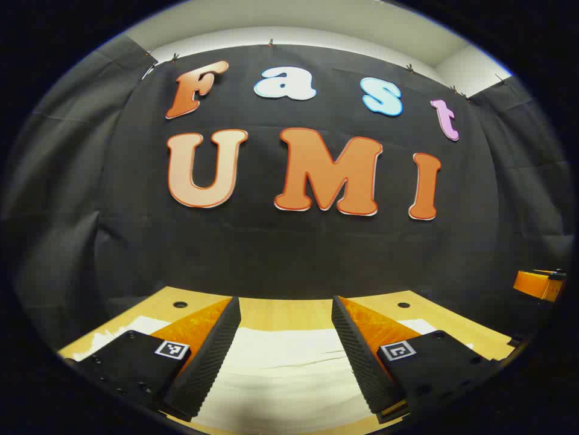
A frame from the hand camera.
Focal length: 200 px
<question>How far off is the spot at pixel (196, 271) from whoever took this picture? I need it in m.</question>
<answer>about 0.645 m</answer>
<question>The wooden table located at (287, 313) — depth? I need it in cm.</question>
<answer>about 59.3 cm</answer>
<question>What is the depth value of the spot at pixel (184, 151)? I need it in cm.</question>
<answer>about 60.6 cm</answer>
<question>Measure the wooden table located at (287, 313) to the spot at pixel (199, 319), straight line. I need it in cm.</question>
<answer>about 57.2 cm</answer>
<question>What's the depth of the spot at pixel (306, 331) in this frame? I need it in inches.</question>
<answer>about 18.5 in</answer>
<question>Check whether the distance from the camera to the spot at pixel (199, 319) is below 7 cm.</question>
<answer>no</answer>
